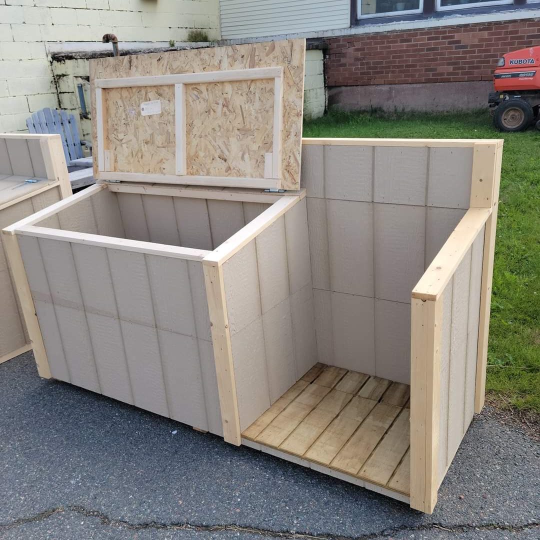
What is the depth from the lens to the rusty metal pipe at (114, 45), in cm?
690.2
